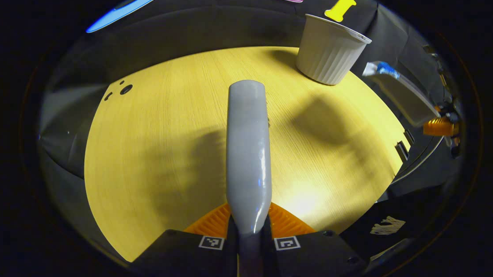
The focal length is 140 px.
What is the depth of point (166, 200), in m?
0.187
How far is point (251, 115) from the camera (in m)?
0.127
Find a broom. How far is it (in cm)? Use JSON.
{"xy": [248, 153], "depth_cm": 11.4}
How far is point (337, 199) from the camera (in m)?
0.211
